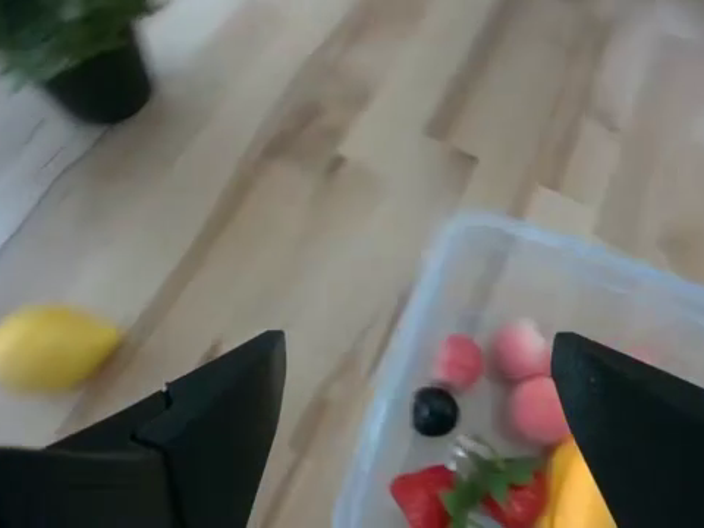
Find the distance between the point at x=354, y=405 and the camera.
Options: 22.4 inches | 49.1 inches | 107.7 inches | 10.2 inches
10.2 inches
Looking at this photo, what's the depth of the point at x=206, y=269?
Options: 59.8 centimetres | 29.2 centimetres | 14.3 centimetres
29.2 centimetres
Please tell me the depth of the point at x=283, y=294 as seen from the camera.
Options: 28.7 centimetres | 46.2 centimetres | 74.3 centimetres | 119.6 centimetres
28.7 centimetres
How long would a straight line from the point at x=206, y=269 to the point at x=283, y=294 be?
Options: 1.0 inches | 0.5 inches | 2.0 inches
2.0 inches
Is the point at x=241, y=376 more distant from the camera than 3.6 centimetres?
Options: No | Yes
Yes
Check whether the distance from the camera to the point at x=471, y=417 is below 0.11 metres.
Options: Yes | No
No
